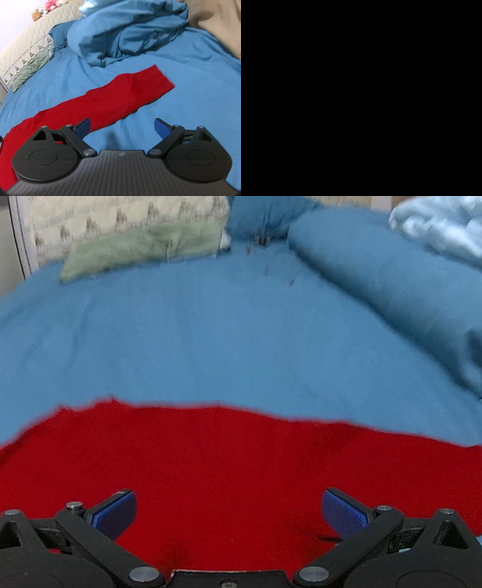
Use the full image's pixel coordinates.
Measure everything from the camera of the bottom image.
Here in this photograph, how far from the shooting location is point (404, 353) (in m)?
0.437

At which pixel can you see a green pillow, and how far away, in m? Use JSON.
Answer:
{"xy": [143, 248], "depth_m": 0.881}

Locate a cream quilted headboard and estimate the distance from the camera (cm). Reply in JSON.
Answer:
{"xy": [124, 201], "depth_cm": 103.5}

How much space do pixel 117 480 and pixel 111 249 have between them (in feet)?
3.054

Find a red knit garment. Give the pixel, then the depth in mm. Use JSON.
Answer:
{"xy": [216, 467], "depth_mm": 264}

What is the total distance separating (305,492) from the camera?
244 millimetres

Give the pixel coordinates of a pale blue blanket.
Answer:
[470,236]

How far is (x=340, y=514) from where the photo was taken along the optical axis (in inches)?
4.47

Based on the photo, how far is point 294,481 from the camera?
0.253 m

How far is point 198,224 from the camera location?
0.960 meters

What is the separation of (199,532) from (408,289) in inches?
20.78

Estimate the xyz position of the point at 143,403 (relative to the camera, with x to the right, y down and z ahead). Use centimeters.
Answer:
(-12.0, 1.2, 33.9)

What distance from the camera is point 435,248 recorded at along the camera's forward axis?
1.458ft

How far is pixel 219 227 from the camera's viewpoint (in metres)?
0.956

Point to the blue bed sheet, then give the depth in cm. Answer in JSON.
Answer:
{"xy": [193, 339], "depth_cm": 46.2}

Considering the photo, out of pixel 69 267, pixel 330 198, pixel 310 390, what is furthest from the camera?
pixel 330 198

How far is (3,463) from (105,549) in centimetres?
31.6

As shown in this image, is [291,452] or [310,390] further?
[310,390]

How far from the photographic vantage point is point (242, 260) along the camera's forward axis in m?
0.879

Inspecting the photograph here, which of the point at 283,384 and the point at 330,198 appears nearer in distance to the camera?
the point at 283,384

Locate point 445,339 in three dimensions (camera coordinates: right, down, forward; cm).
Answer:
(33.3, -9.7, 37.8)

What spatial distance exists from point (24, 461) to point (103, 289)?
609 mm
